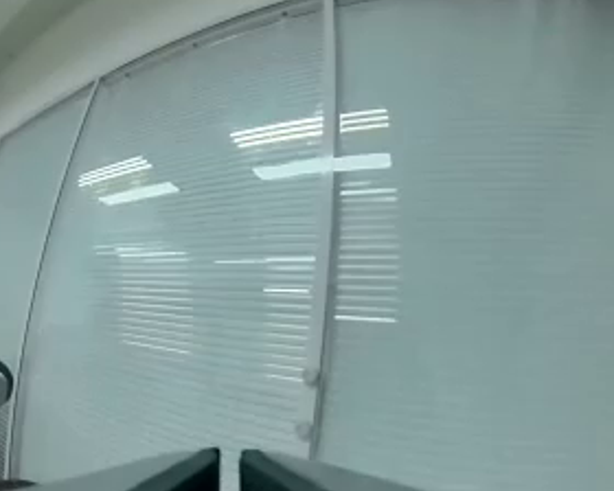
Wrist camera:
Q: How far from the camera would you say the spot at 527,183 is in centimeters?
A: Close to 64.5 cm.
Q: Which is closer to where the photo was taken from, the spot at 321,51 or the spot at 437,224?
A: The spot at 437,224, by the look of it.
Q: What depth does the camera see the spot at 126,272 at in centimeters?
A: I'd estimate 83.5 cm.
